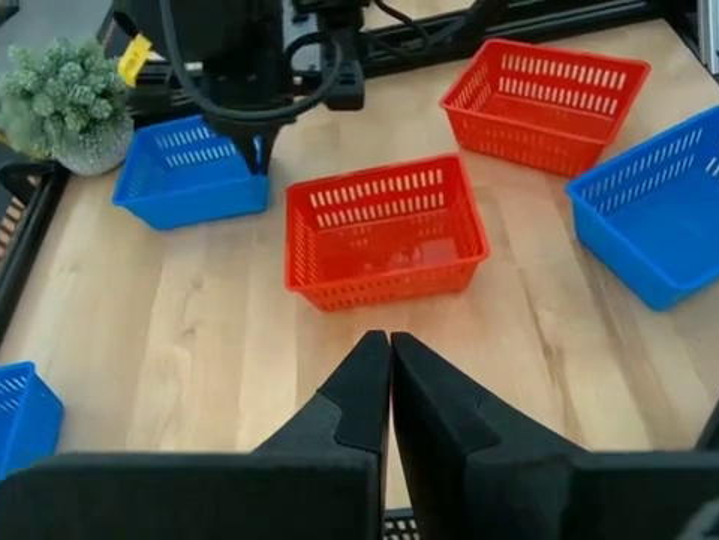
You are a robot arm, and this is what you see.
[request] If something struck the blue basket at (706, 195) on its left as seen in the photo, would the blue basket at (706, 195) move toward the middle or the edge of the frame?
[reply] the edge
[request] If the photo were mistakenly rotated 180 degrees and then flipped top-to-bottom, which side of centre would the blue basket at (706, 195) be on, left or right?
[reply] left
